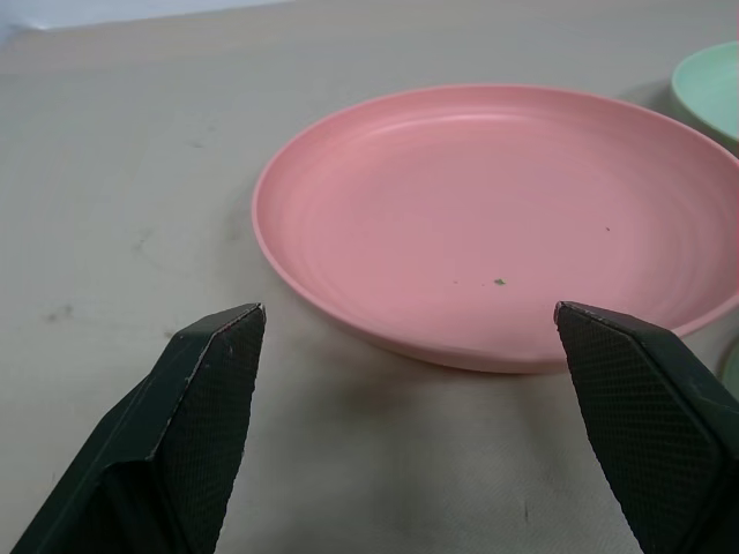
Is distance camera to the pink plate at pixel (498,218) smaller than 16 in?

Yes

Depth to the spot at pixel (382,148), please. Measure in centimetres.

Looks like 24.6 cm.

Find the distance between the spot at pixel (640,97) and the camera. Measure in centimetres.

The depth is 27.9 cm.

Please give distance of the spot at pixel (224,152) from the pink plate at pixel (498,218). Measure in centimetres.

approx 16.4 cm

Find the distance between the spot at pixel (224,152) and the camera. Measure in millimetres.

That's 267 mm.

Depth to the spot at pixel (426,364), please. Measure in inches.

Depth: 5.9 in.

